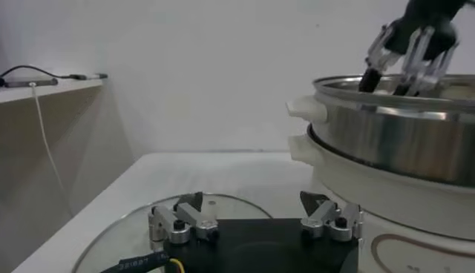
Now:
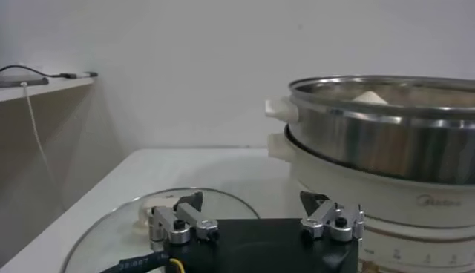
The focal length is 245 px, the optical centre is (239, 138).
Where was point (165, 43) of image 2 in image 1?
[176, 43]
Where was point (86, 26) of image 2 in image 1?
[97, 26]
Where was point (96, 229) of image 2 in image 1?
[105, 237]
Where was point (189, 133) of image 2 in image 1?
[200, 137]
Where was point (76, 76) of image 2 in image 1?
[85, 78]
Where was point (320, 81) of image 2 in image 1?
[345, 80]
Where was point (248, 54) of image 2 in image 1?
[262, 54]
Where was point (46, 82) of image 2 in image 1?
[55, 83]
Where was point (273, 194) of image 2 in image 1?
[292, 201]
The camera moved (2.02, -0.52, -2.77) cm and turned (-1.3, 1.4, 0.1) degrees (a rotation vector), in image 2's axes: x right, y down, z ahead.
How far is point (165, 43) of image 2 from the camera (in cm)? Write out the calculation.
Same point in image 1: (176, 43)
Lens distortion: small
With the camera's turn undone = (176, 43) rotated by (1.3, -1.4, -0.1) degrees = (169, 36)
Shift in y = 36 - 43 = -7 px, too small to triangulate
Depth by eye ≈ 62.8 cm
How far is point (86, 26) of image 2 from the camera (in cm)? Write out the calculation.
Same point in image 1: (97, 26)
Lens distortion: small
With the camera's turn undone = (97, 26) rotated by (1.3, -1.4, -0.1) degrees = (87, 18)
Shift in y = 18 - 26 = -8 px, too small to triangulate
Depth by eye ≈ 62.3 cm
